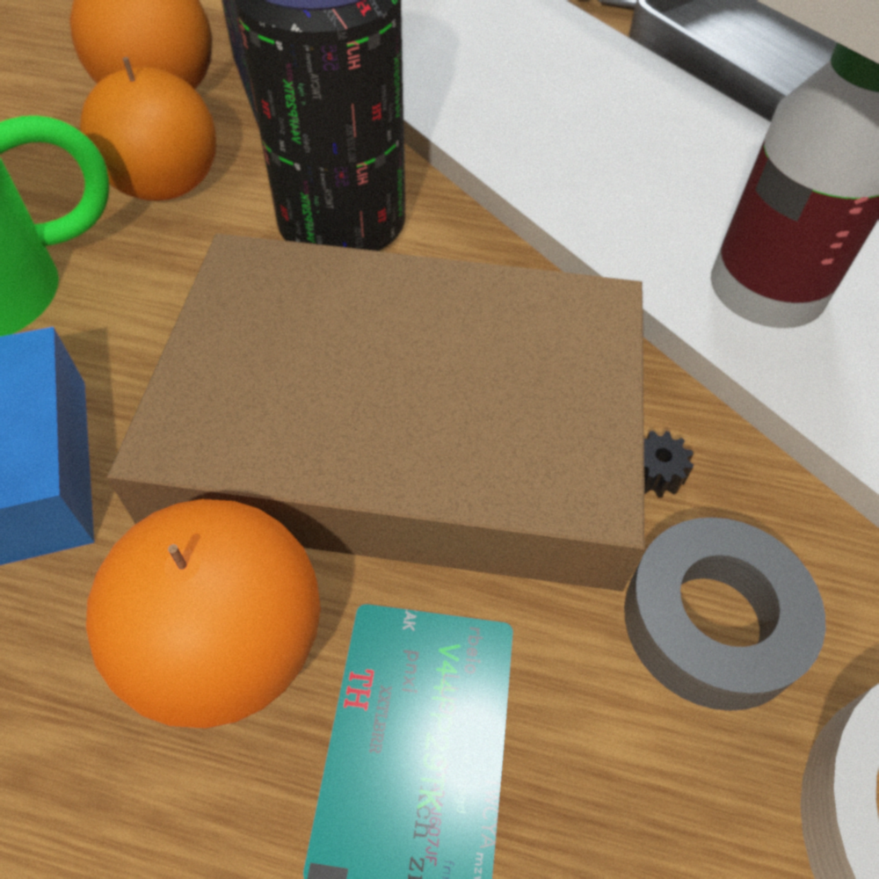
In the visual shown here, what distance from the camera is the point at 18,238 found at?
0.324 metres

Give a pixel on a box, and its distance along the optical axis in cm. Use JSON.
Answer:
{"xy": [404, 409], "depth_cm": 28.1}

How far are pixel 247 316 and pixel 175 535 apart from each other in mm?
112

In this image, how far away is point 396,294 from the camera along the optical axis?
313mm

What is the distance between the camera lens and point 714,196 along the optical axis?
1.254 feet

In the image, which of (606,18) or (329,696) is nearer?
(329,696)

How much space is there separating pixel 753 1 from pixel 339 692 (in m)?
0.501

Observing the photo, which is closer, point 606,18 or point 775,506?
point 775,506

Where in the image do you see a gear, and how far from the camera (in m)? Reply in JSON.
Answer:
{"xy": [665, 463], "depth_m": 0.297}

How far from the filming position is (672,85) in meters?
0.435

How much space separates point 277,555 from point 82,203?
210 mm

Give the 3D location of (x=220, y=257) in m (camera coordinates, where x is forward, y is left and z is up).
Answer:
(0.323, 0.089, 0.074)

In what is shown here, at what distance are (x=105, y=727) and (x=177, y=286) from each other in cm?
19.5

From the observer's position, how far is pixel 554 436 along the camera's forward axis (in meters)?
0.275

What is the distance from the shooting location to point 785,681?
244 millimetres

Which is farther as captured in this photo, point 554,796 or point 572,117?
point 572,117

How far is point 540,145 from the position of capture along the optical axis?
15.85 inches

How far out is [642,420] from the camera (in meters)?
0.280

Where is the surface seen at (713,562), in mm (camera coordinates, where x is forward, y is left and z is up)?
(272, -94, -42)
